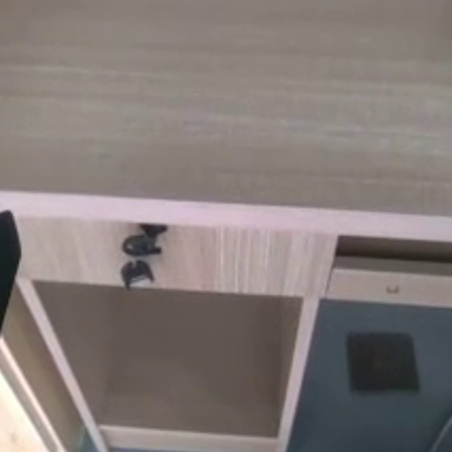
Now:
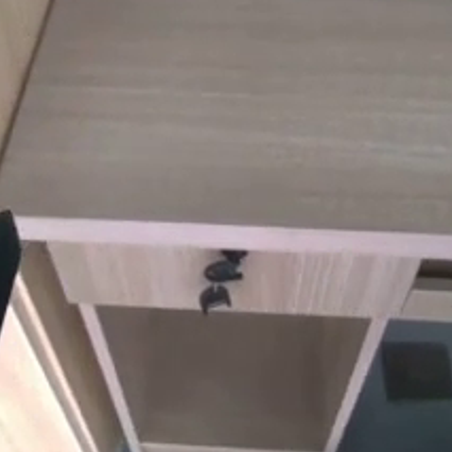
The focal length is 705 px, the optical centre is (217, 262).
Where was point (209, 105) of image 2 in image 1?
[133, 83]
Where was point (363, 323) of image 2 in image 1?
[296, 303]
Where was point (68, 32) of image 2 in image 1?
[4, 13]
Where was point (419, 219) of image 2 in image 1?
[327, 195]
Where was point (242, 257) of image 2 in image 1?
[162, 232]
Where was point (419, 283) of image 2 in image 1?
[339, 261]
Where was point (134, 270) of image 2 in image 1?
[58, 244]
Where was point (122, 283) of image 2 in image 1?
[51, 257]
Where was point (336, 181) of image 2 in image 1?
[250, 157]
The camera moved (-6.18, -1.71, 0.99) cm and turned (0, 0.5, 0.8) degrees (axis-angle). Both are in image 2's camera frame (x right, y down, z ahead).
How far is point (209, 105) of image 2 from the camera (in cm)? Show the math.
Match in image 1: (133, 83)
Lens distortion: small
Without the rotation = (133, 83) rotated by (0, -0.5, -0.8) degrees = (124, 84)
Shift in x = 124 - 209 = -85 px
Pixels from centre = 124 - 217 = -93 px
Depth = (focal length * move right - pixels from centre * move ahead) / shift = (705 * (-6.18) - (-93) * 0.99) / (-85) = (-4356.9 - (-92.07)) / (-85) = -4264.83 / (-85) = 50.2 cm
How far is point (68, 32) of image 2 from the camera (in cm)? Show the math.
Match in image 1: (4, 13)
Lens distortion: small
Without the rotation = (4, 13) rotated by (0, -0.5, -0.8) degrees = (-6, 15)
Shift in x = -6 - 68 = -74 px
Pixels from centre = -6 - 217 = -223 px
Depth = (focal length * move right - pixels from centre * move ahead) / shift = (705 * (-6.18) - (-223) * 0.99) / (-74) = (-4356.9 - (-220.77)) / (-74) = -4136.13 / (-74) = 55.9 cm
